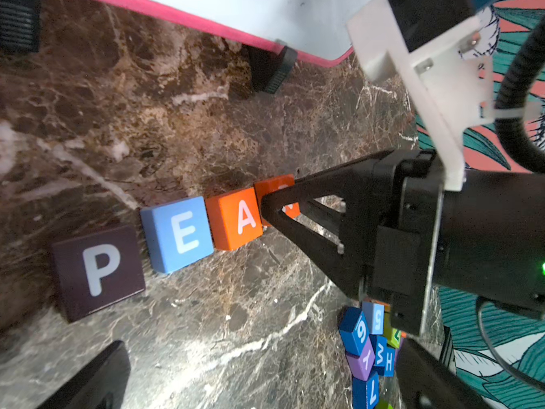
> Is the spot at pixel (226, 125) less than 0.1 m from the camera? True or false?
false
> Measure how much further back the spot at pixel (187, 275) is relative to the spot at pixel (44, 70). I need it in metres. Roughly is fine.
approx. 0.05 m
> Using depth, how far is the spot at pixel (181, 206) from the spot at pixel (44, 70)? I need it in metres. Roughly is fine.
approx. 0.07 m
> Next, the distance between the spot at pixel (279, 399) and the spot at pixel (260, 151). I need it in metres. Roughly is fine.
approx. 0.17 m
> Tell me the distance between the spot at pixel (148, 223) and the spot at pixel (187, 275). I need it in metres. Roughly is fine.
approx. 0.04 m
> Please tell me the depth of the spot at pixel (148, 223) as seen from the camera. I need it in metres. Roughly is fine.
approx. 0.13 m
